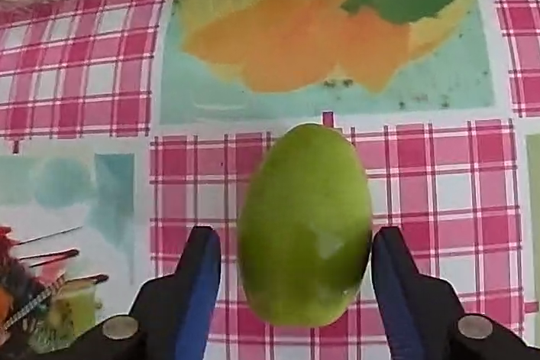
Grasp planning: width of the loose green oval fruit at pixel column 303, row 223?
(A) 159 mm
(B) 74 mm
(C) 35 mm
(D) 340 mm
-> C
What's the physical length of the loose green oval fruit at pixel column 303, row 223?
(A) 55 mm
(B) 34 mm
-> A
